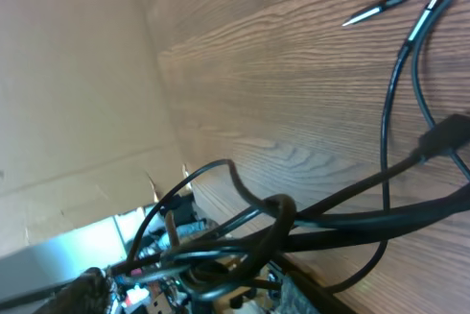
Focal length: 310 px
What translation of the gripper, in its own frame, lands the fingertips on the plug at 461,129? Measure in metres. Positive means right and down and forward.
[0.168, -0.013, 0.122]
